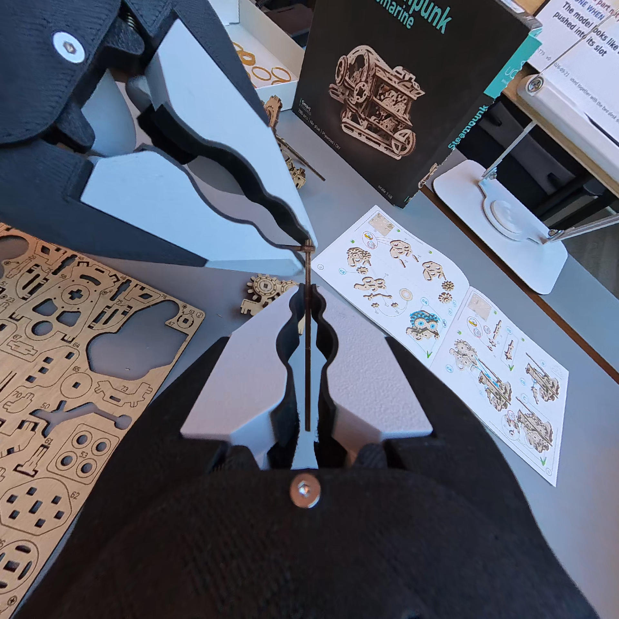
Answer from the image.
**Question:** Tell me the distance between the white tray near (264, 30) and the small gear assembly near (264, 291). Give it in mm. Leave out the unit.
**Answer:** 420

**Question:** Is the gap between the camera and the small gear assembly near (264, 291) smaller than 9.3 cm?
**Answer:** Nope.

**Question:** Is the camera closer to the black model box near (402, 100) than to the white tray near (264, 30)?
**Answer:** Yep.

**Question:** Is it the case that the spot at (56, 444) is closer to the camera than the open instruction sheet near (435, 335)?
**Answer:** Yep.

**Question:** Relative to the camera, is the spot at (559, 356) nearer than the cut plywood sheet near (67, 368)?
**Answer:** Nope.

